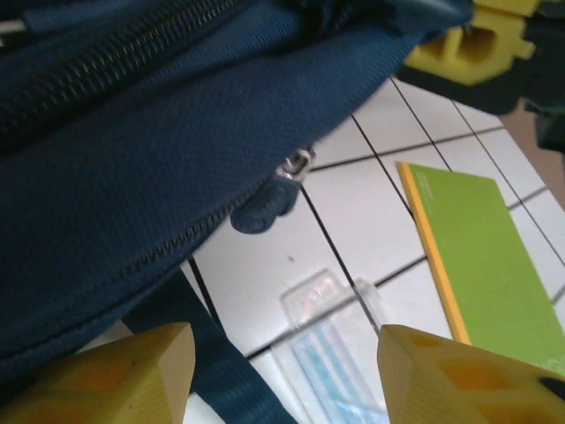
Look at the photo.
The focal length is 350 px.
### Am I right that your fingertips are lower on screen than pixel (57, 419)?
No.

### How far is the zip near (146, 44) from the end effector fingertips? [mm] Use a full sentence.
The Euclidean distance from the gripper fingertips to the zip near (146, 44) is 76 mm.

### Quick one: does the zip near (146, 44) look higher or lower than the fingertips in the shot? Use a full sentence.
In the shot, the zip near (146, 44) appears higher than the fingertips.

